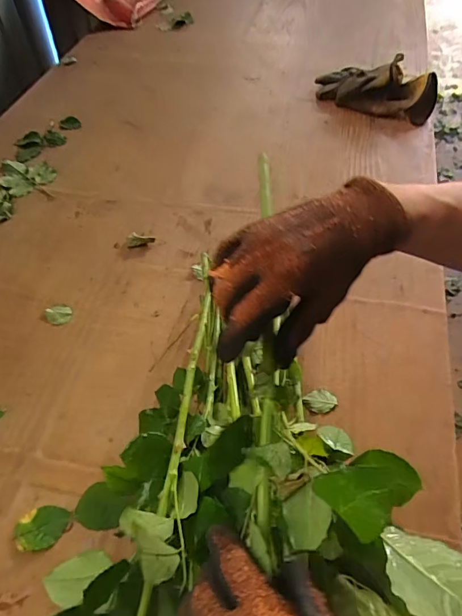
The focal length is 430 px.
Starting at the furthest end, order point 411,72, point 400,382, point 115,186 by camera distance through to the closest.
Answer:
point 411,72, point 115,186, point 400,382

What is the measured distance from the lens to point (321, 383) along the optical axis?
0.51m

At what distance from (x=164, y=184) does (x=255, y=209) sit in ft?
0.59

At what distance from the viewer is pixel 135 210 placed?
0.74 metres

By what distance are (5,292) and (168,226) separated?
270 mm

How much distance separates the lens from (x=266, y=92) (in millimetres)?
975

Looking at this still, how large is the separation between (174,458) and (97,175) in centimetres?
62.8

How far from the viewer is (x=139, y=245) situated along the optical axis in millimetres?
679

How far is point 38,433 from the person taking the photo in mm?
498

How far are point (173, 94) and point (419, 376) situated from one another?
33.19 inches

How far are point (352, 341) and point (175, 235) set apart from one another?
330 mm

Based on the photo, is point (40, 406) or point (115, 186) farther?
point (115, 186)

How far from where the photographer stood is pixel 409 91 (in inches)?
33.06

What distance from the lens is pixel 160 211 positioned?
73.4 centimetres

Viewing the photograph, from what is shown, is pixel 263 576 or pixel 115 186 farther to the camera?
pixel 115 186

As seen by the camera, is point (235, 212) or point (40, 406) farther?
point (235, 212)

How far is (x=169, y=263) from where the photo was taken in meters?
0.66

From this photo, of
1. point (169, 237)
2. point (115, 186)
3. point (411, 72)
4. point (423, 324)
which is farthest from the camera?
point (411, 72)

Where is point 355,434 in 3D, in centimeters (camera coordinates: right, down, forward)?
(13.8, 14.0, 47.3)

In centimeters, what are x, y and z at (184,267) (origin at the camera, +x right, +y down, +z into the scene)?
(-7.2, -6.2, 65.2)

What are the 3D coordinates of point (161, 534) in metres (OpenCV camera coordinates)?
(-0.051, 0.165, 0.312)

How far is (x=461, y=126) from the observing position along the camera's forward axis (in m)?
2.24
